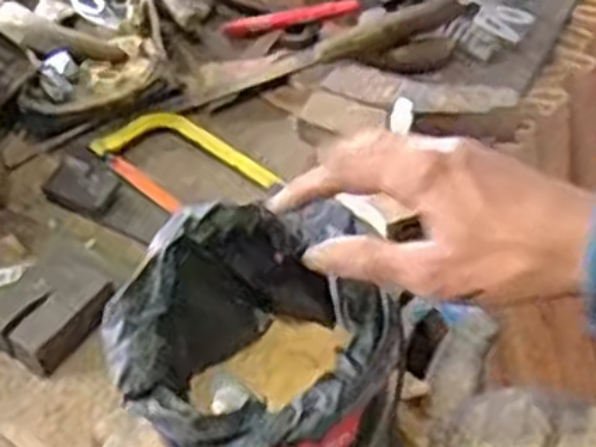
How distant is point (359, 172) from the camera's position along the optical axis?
464 millimetres

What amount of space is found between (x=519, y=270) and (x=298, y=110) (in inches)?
23.10

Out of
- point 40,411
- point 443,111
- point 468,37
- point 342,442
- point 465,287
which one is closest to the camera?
point 465,287

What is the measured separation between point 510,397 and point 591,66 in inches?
24.54

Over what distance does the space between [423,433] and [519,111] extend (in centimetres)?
48.5

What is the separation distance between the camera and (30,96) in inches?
38.93

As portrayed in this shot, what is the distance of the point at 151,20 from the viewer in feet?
3.480

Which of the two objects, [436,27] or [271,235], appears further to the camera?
[436,27]

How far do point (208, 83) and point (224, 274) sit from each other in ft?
1.694

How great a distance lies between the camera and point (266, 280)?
549mm

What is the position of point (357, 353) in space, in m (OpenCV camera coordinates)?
(0.029, 0.062, 0.496)

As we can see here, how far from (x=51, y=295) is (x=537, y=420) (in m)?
0.436

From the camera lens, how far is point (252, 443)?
45.5cm

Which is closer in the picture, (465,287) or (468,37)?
(465,287)

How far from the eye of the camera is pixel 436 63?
3.417ft

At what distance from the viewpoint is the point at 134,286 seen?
508mm

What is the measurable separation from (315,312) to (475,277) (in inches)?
6.09

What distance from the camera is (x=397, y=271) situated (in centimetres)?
44.7

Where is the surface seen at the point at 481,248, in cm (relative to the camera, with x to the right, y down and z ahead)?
(7.5, 1.0, 42.5)

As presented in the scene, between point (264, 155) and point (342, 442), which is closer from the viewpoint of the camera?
point (342, 442)

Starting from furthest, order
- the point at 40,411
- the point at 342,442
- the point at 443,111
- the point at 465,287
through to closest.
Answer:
the point at 443,111 → the point at 40,411 → the point at 342,442 → the point at 465,287

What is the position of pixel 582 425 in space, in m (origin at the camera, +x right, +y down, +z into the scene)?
(0.144, 0.102, 0.526)

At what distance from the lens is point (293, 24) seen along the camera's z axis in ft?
3.498
